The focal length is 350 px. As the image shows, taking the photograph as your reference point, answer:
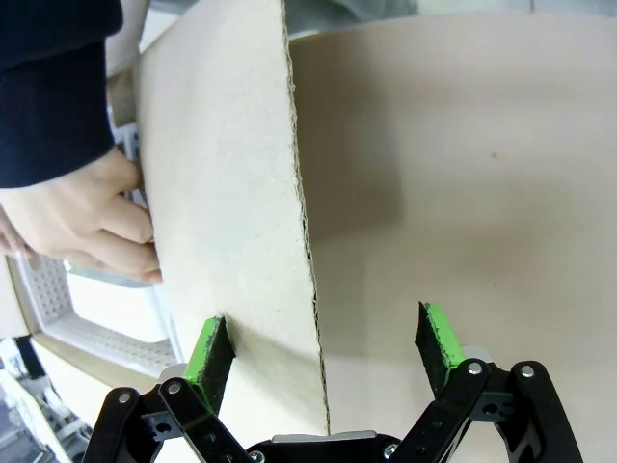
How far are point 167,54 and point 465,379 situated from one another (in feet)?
0.582

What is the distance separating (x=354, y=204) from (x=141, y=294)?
0.172 metres

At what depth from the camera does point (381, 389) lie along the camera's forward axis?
10.80 inches

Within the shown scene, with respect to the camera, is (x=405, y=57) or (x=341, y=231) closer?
(x=405, y=57)

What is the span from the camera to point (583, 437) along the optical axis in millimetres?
200

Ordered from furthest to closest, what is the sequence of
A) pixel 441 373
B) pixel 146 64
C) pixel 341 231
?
1. pixel 341 231
2. pixel 146 64
3. pixel 441 373

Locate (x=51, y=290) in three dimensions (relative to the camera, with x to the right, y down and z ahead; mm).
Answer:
(-351, 70, 385)

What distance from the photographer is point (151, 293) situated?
0.245 meters

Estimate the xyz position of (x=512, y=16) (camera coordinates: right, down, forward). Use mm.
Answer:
(129, -142, 165)

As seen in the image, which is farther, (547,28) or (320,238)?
(320,238)

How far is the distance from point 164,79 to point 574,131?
0.235 meters

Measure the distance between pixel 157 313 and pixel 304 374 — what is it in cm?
16.3

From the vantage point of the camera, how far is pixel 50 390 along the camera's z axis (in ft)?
5.258

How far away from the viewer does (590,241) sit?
0.178 m

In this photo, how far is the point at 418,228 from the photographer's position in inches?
9.04

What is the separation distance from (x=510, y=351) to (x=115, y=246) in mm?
274

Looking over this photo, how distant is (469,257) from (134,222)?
21.0 cm

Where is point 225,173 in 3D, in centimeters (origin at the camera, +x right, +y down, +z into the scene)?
(-3.2, -2.5, 12.9)

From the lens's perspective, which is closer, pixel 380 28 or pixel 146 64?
pixel 146 64

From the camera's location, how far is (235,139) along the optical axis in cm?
12.2

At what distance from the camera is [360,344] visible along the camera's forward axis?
27.2 cm

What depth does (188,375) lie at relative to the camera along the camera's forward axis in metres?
0.106

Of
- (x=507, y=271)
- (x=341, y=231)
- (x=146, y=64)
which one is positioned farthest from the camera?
(x=341, y=231)
